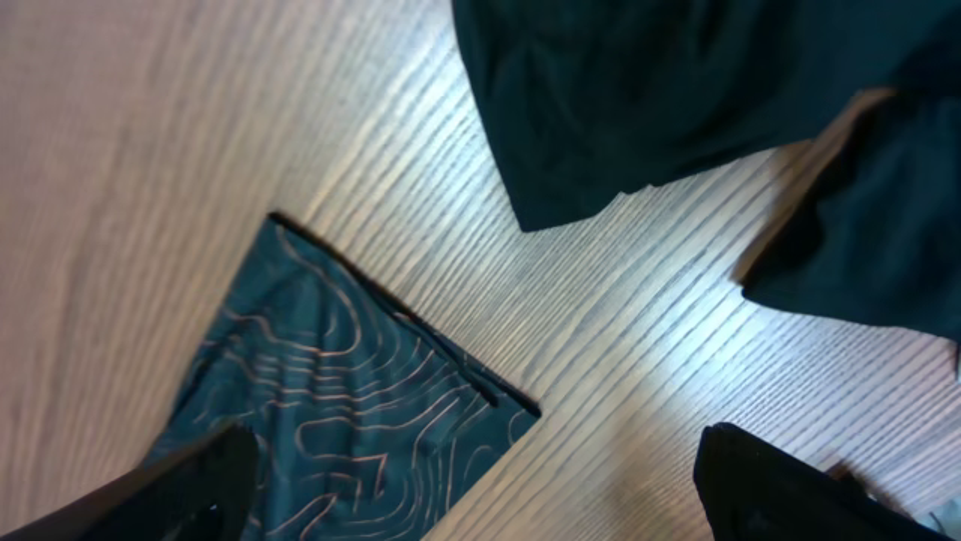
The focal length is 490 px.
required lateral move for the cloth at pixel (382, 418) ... left
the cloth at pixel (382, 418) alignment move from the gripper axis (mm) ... left by 65 and down by 159
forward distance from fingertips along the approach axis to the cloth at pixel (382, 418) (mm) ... 186
